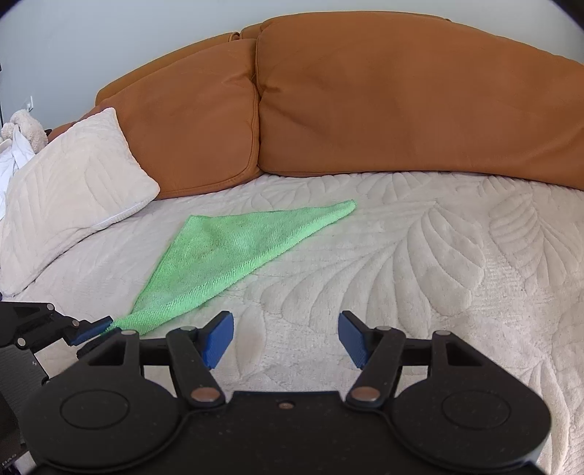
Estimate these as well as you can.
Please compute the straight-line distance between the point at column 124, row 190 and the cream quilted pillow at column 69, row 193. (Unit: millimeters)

It's about 118 mm.

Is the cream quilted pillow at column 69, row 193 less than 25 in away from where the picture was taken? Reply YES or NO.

YES

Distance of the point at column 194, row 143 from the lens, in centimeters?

Its depth is about 48.6 cm.

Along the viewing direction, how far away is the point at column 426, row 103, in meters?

Maybe 0.384 m.

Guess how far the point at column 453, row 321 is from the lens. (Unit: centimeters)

Around 17.4 cm.

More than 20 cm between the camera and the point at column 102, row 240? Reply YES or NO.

YES

